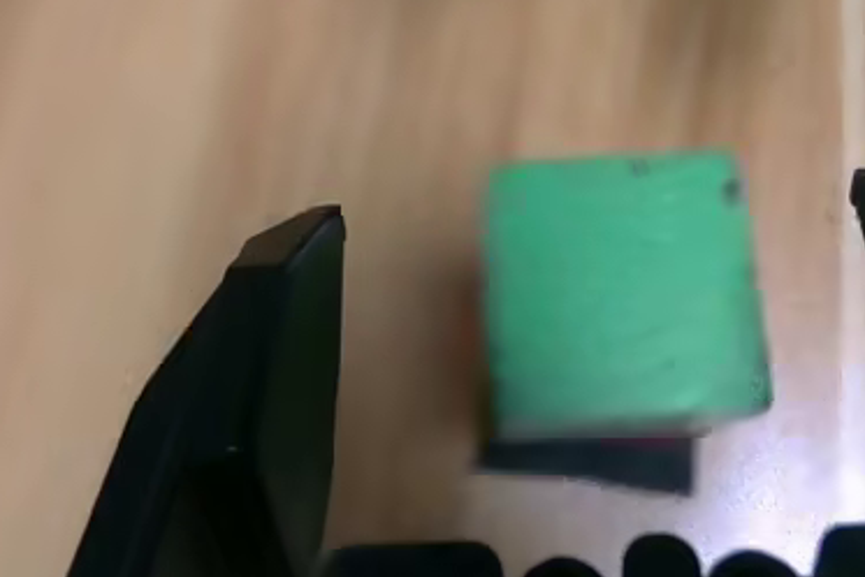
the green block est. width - 4.2 centimeters
